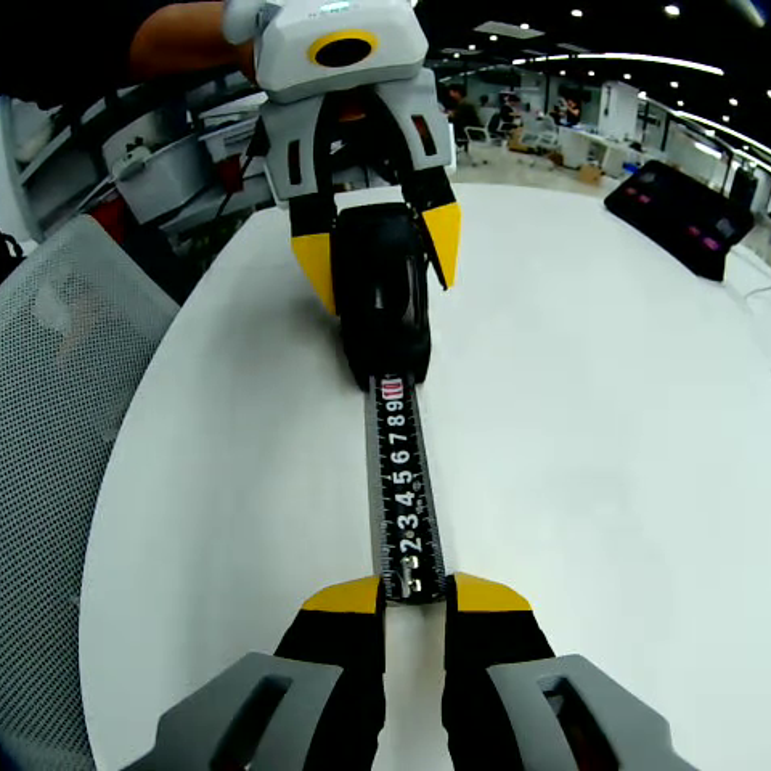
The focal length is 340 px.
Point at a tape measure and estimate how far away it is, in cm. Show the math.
Position in the image: (400, 490)
Endpoints: (372, 494), (429, 484)
Apparent size = √((429 − 372)² + (494 − 484)²) = 58 px
Actual size ≈ 2.4 cm
Distance = focal length × actual size ÷ apparent size = 340 × 2.4 ÷ 58 = 14.1 cm
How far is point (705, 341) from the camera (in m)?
0.206
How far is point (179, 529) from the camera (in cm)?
13.8
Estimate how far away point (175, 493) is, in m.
0.150
